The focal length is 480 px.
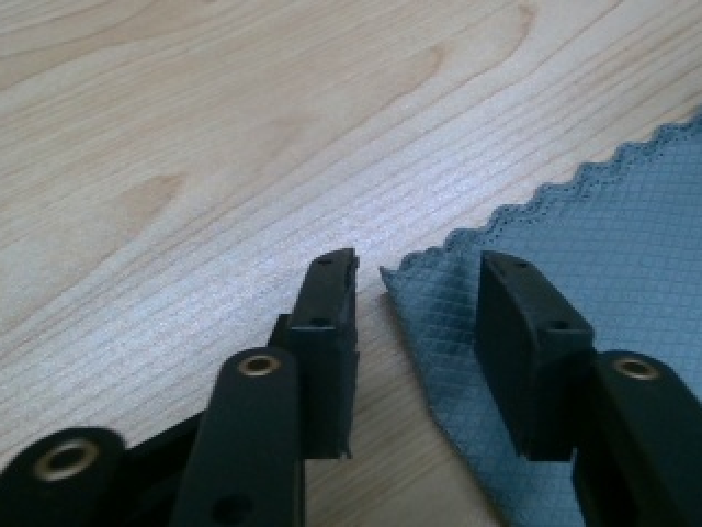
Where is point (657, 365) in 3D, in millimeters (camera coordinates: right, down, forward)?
(43, 14, 64)

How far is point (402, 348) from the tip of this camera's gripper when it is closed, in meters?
0.018

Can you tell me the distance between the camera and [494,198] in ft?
0.400

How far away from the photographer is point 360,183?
0.124 meters

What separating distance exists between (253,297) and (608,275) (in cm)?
8.7

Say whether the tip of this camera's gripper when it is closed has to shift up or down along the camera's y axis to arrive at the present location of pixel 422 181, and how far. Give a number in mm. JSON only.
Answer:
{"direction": "up", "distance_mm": 28}

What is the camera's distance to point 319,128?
0.426ft

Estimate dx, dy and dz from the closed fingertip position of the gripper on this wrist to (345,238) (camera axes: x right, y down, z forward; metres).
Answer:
(-0.016, -0.013, 0.007)

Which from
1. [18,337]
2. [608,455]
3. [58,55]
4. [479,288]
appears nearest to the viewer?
[608,455]

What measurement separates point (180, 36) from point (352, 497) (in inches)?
5.24

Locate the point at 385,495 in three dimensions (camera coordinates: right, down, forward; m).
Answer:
(0.007, 0.048, 0.099)

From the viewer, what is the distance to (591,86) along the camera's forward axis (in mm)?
134

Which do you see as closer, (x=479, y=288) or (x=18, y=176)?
(x=479, y=288)

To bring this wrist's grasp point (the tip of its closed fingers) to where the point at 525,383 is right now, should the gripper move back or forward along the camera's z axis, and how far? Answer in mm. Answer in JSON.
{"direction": "back", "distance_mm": 41}

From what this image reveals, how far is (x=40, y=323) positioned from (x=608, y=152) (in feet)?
0.492

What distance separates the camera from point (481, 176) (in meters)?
0.124

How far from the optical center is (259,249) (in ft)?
0.388

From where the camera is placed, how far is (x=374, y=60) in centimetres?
13.7

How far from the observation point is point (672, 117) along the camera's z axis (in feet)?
0.426

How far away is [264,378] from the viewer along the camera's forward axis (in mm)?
67

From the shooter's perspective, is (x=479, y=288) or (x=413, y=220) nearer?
(x=479, y=288)

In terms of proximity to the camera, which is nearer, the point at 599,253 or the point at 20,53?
the point at 599,253

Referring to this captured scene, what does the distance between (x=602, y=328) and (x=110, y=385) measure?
0.354 feet

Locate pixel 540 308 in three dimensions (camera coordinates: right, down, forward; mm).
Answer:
(29, 7, 72)

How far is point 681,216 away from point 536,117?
46 millimetres

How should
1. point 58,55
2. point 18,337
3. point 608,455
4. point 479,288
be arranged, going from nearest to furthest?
point 608,455 → point 479,288 → point 18,337 → point 58,55

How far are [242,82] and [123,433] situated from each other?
0.312 ft
